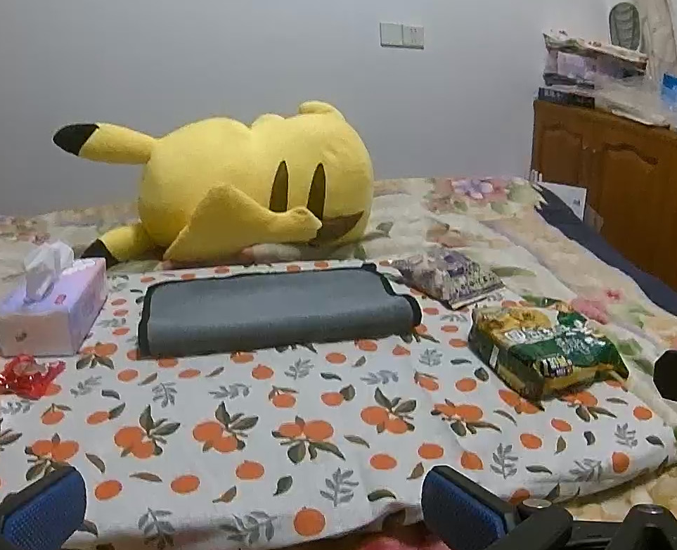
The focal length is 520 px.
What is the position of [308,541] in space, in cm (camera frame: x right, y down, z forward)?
(-1.5, 17.1, 30.6)

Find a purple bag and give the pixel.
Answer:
(449, 278)

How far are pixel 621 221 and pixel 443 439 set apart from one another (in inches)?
59.69

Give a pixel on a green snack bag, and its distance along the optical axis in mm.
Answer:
[547,349], 477 mm

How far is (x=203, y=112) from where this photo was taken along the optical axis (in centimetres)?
174.5

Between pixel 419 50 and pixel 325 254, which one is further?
pixel 419 50

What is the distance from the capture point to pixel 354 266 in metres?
0.730

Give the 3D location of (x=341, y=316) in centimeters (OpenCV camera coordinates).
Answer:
(0.3, 4.4, 55.6)

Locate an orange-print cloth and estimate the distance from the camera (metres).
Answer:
(252, 426), 0.406 metres

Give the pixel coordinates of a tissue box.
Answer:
(51, 314)

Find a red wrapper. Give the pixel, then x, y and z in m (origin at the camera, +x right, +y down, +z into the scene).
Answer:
[30,373], at (-0.294, 0.089, 0.433)

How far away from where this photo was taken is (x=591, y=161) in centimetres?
171.4

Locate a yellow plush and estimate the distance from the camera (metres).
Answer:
[244,190], 0.787 metres

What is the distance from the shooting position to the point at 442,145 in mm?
2005

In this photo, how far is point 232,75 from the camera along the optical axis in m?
1.725

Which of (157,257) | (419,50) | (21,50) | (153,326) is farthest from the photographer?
(419,50)

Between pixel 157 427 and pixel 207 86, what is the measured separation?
157.1cm

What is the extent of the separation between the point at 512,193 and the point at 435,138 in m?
0.844

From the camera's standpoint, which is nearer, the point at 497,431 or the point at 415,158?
the point at 497,431

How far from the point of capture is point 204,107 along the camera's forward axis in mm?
1741

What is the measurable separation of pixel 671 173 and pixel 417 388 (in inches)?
52.83

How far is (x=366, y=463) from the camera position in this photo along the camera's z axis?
0.370 meters

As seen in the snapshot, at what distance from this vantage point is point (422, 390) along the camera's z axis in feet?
1.523
